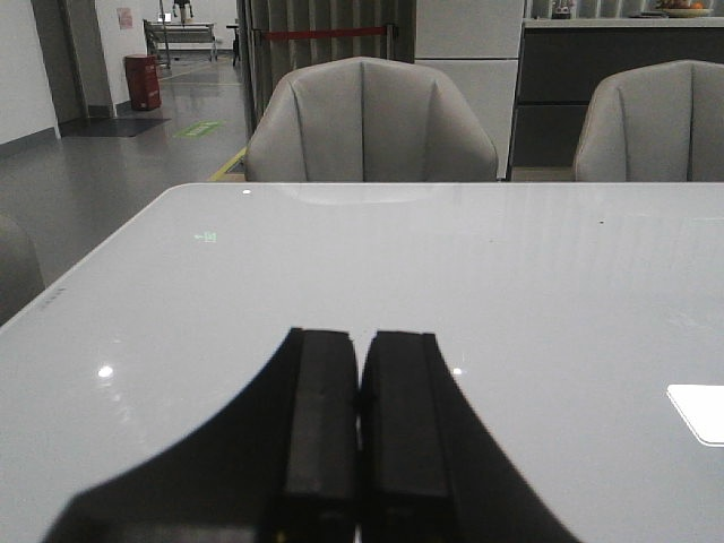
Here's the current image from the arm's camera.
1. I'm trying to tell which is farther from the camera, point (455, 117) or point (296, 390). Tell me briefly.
Farther: point (455, 117)
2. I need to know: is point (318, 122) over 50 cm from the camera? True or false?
True
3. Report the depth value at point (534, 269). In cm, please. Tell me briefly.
Close to 60 cm.
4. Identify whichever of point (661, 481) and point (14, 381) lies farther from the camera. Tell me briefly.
Point (14, 381).
